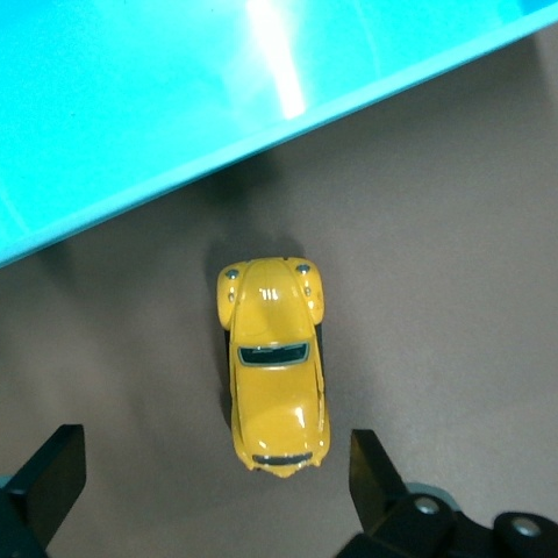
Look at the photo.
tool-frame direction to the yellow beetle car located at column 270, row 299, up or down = up
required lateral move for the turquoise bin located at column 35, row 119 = left
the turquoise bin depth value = 20.6 cm
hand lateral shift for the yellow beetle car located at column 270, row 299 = right 2.0 cm
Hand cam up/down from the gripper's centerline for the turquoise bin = up
